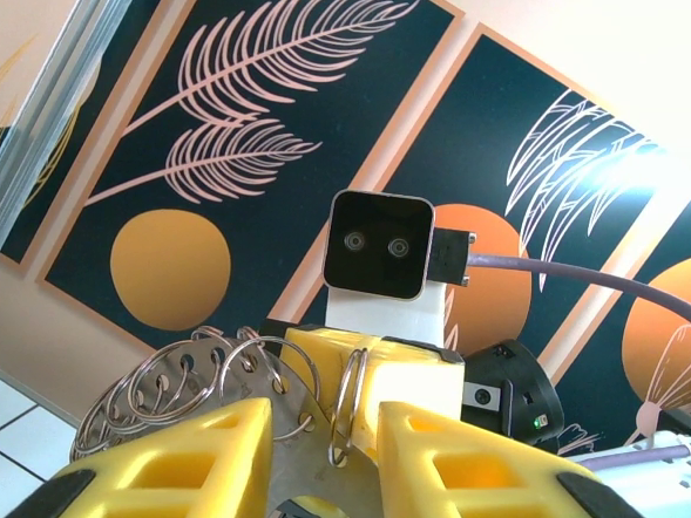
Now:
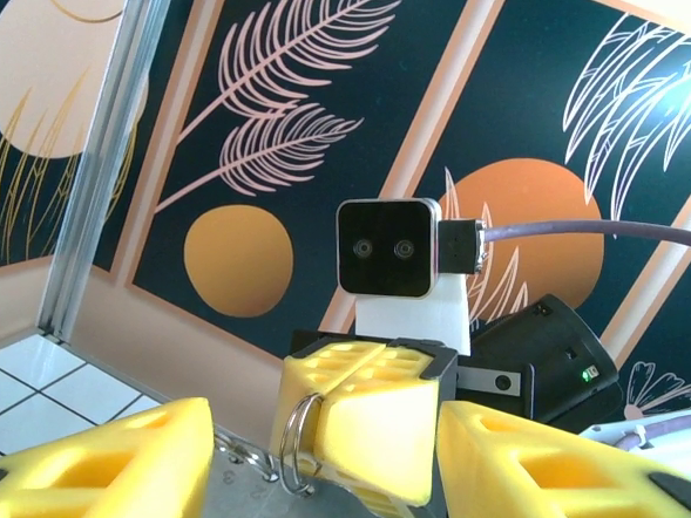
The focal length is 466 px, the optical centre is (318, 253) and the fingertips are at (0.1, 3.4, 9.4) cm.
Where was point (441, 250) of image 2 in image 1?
[432, 256]
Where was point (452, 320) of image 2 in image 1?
[428, 330]
